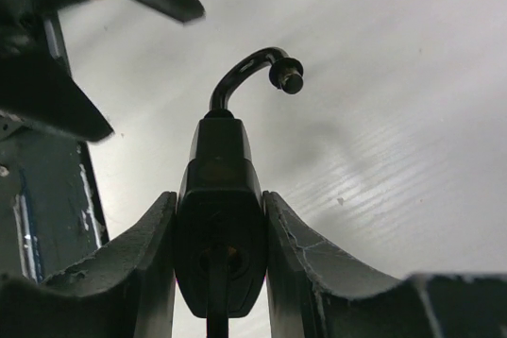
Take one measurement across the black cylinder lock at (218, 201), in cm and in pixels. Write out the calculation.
Actual size ≈ 2.4 cm
Opposite edges: (179, 193), (263, 210)
Size in the image = √((263 - 179)² + (210 - 193)²) = 86 px
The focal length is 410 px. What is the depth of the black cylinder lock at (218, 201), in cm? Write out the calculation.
Depth = focal length · actual size / size in the image = 410 · 2.4 / 86 = 11.4 cm
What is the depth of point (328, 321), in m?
0.057
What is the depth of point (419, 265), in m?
0.190
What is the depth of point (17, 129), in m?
0.353
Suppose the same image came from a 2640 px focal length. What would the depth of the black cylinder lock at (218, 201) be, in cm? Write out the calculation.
Depth = focal length · actual size / size in the image = 2640 · 2.4 / 86 = 73.7 cm
